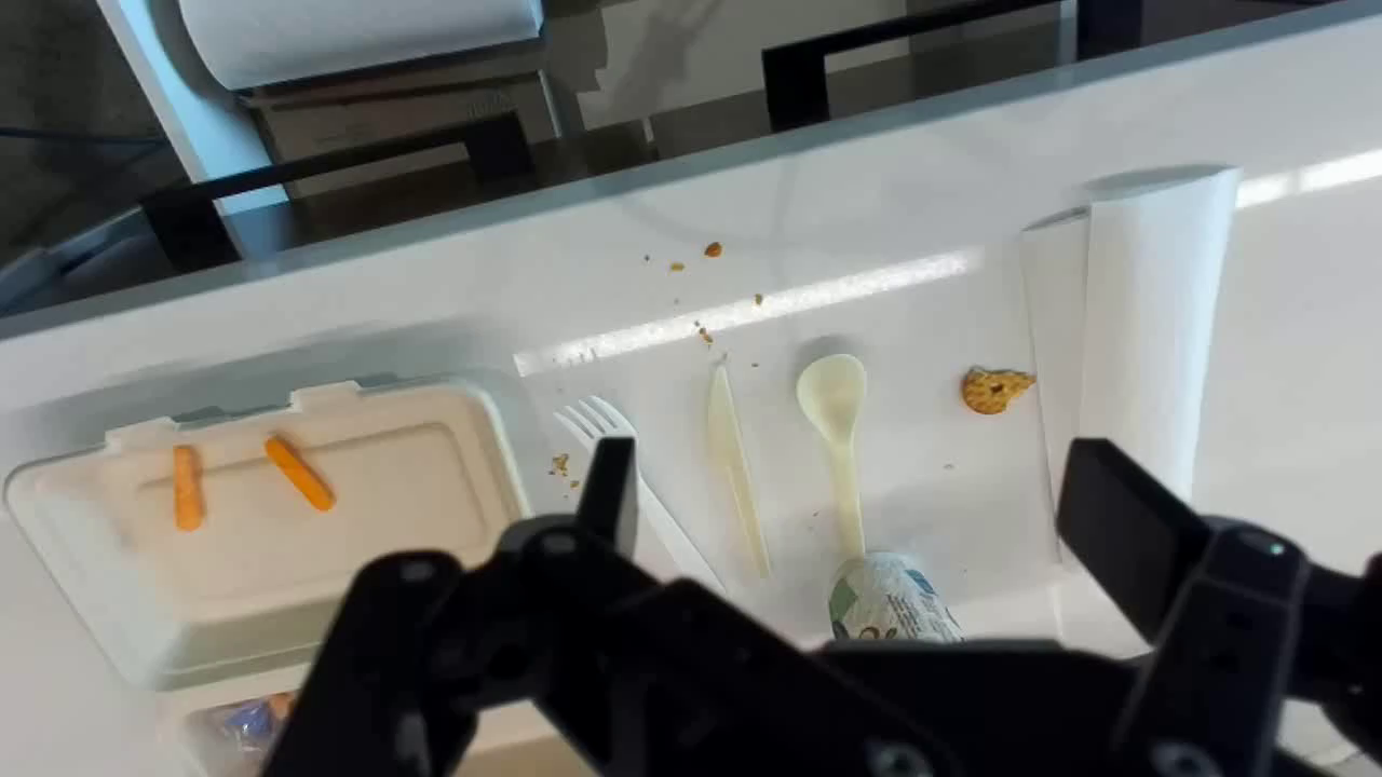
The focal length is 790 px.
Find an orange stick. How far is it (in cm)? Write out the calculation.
Position in the image: (281, 451)
Endpoints: (268, 439), (331, 508)
Apparent size = sqrt((331 - 268)^2 + (508 - 439)^2) = 93 px
True size: about 4.5 cm
Distance = focal length * true size / apparent size = 790 * 4.5 / 93 = 38.2 cm
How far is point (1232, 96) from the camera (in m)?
0.361
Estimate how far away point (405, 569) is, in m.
0.106
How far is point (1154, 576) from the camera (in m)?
0.128
